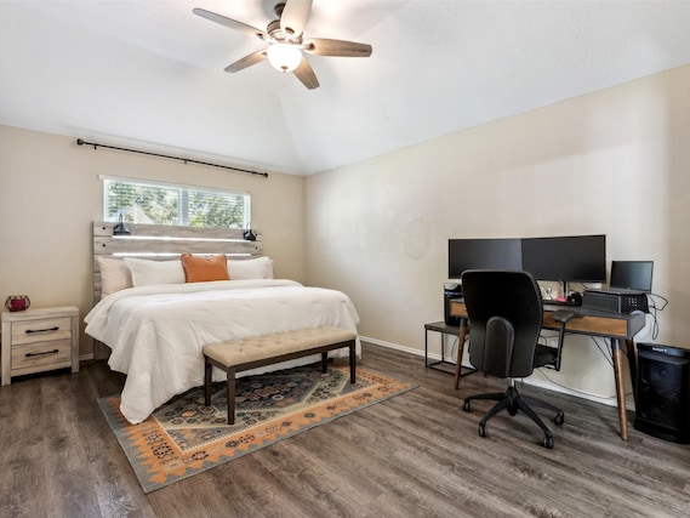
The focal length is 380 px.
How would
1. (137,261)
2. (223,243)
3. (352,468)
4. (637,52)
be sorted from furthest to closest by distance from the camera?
(223,243), (137,261), (637,52), (352,468)

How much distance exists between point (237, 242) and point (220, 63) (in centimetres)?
223

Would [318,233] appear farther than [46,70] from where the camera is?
Yes

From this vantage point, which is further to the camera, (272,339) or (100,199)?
(100,199)

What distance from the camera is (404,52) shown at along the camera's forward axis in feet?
10.4

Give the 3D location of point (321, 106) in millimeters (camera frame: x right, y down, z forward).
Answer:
(-258, -1691, 4196)

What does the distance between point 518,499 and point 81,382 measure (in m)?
3.45

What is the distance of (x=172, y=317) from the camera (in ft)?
8.93

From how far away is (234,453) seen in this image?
7.04ft

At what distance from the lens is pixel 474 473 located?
197 cm

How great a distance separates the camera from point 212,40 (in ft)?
10.4

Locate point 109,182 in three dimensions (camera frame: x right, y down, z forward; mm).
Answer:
(-2621, -851, 4192)

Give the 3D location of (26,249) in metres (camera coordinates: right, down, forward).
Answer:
(-3.11, -0.10, 3.67)

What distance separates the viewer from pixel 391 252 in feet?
14.6

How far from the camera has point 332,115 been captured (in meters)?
4.26

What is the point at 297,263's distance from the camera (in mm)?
5754

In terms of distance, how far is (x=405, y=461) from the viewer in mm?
2086

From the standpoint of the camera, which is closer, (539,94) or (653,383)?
(653,383)

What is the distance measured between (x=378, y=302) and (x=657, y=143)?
2.96 metres

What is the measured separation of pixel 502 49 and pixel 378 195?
80.9 inches

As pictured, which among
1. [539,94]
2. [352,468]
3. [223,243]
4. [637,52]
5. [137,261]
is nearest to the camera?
[352,468]

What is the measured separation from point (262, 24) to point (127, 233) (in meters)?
2.62

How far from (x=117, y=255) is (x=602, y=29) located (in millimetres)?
4730
